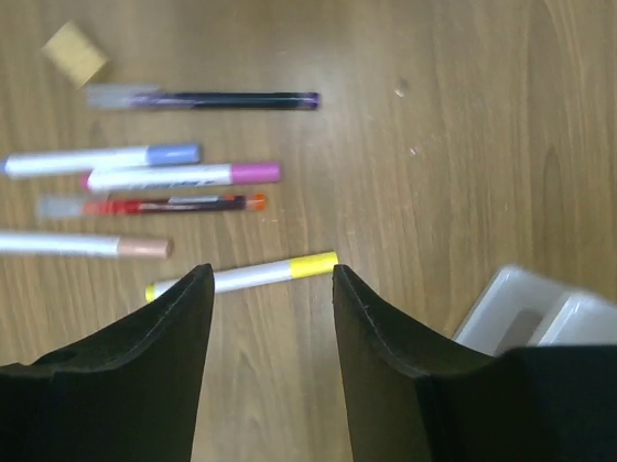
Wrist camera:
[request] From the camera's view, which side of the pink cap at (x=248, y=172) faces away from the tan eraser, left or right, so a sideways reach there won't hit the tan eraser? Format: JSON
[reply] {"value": "right"}
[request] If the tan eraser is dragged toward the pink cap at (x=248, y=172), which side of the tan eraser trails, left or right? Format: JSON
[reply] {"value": "left"}
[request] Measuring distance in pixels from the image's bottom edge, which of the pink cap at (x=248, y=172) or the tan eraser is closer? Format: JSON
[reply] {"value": "the pink cap"}
